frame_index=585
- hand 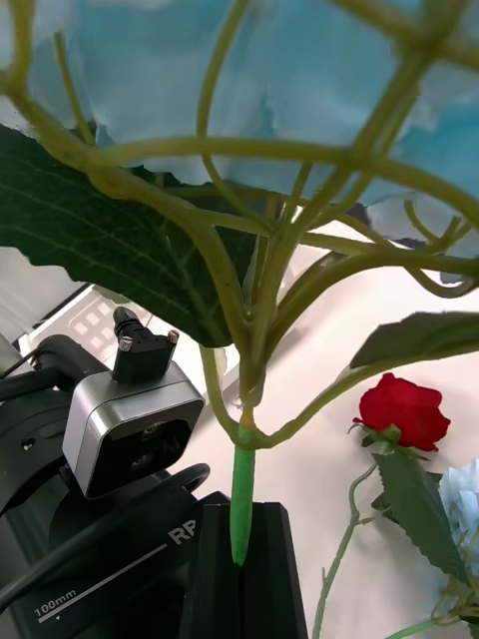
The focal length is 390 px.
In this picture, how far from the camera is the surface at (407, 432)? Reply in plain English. Looking through the camera, the surface at (407, 432) is about 36.5 cm away.
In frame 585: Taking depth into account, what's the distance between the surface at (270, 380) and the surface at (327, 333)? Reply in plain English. A string stretched from the surface at (270, 380) to the surface at (327, 333) would measure 10.1 cm.
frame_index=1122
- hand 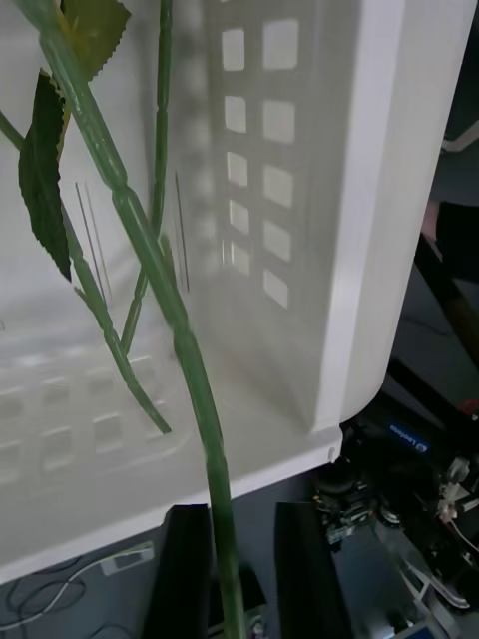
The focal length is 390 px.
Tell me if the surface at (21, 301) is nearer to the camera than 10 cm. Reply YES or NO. NO.
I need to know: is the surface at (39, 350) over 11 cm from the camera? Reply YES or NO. YES.
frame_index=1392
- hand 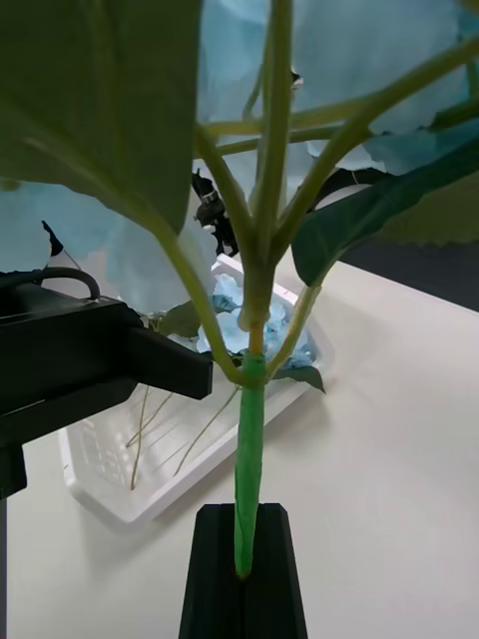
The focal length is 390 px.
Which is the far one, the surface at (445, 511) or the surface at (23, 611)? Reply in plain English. Of the two, the surface at (445, 511) and the surface at (23, 611), the farther is the surface at (23, 611).
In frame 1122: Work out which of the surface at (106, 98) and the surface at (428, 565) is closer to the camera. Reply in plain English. Comparing how far the surface at (106, 98) and the surface at (428, 565) are from the camera, the nearer is the surface at (106, 98).
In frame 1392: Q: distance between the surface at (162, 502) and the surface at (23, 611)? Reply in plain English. The surface at (23, 611) lies at a distance from the surface at (162, 502) of about 23.9 cm.
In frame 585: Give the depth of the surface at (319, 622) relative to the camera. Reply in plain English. The depth of the surface at (319, 622) is 34.6 cm.
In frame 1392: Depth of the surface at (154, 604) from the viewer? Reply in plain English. From the lens, the surface at (154, 604) is about 43.3 cm away.
